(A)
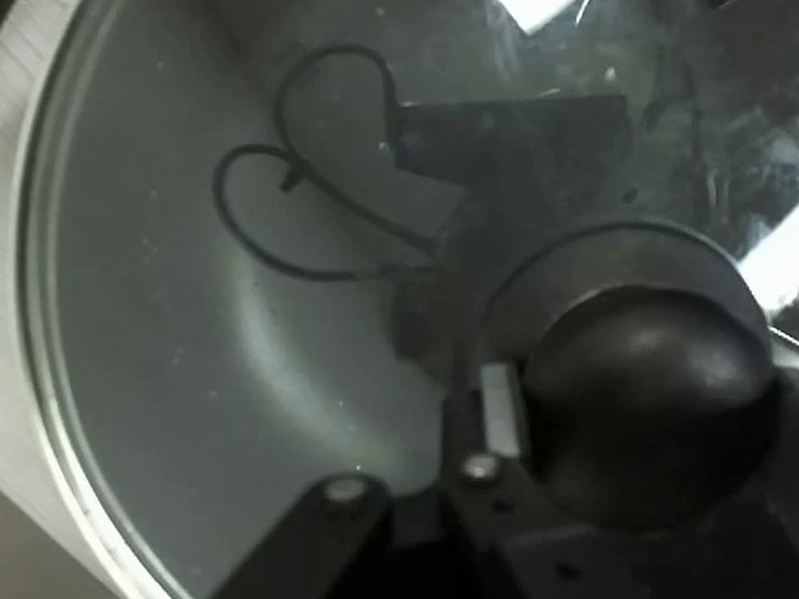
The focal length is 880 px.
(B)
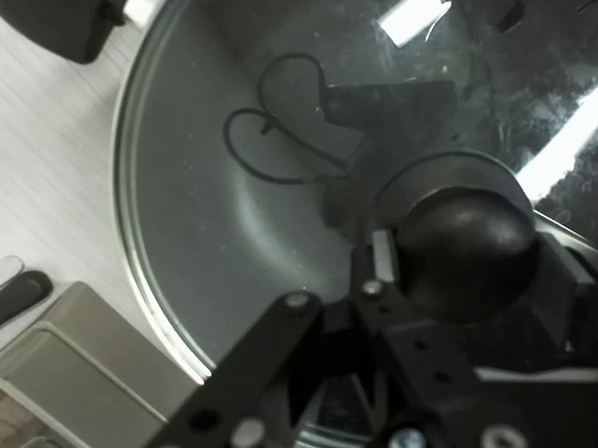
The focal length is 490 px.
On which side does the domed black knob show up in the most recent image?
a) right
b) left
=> a
